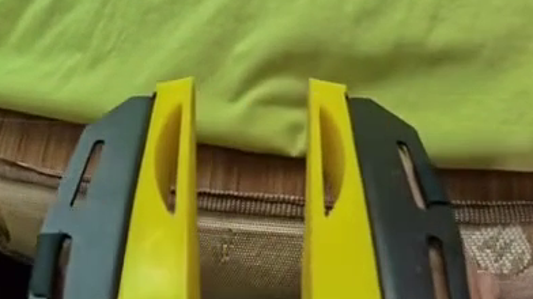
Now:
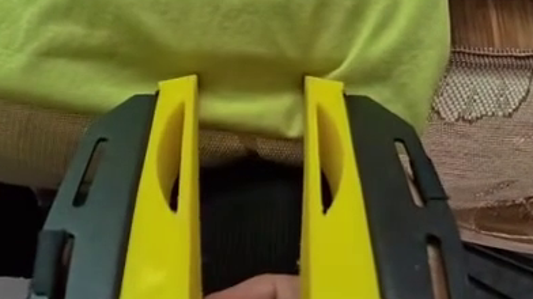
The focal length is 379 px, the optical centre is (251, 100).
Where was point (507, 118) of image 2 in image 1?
out of view
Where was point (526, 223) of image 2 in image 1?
out of view
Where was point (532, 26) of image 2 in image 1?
out of view
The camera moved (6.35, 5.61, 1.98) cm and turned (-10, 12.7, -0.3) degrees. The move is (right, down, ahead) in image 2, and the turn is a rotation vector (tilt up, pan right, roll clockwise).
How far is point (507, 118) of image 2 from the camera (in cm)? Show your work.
Same point in image 1: out of view, so can't triangulate
Depth ≈ 19.2 cm
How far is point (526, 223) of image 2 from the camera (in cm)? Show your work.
Same point in image 1: out of view, so can't triangulate
Depth ≈ 25.4 cm
